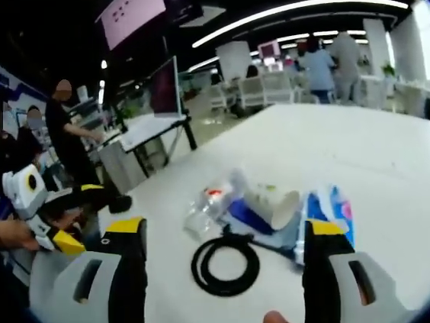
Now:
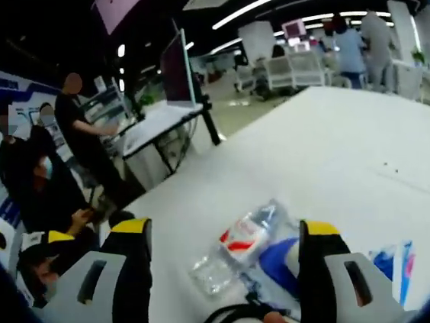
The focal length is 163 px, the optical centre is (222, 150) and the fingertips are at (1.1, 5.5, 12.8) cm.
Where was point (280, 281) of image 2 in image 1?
[245, 220]
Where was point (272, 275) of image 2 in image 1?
[238, 216]
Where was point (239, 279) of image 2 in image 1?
[216, 223]
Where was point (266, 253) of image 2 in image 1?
[234, 204]
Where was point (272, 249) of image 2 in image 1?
[237, 201]
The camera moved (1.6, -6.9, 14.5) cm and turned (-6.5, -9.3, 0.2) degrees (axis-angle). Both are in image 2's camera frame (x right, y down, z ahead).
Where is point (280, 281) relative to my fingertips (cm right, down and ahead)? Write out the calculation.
Match in image 1: (245, 220)
Lens distortion: too large to triangulate
Depth ≈ 14.6 cm
Right of the camera ≈ 7.3 cm
Down from the camera ≈ 16.5 cm
From the fingertips = (right, down, depth) − fingertips = (7.3, 16.5, 14.6) − (1.1, 5.5, 12.8) = (6.2, 11.0, 1.8) cm
Between the fingers? no
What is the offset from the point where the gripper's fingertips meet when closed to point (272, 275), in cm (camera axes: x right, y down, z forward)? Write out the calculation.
Match in image 1: (238, 216)
Lens distortion: too large to triangulate
Depth ≈ 15.7 cm
Right of the camera ≈ 6.4 cm
Down from the camera ≈ 16.1 cm
From the fingertips = (right, down, depth) − fingertips = (6.4, 16.1, 15.7) − (1.1, 5.5, 12.8) = (5.3, 10.6, 2.9) cm
Between the fingers? no
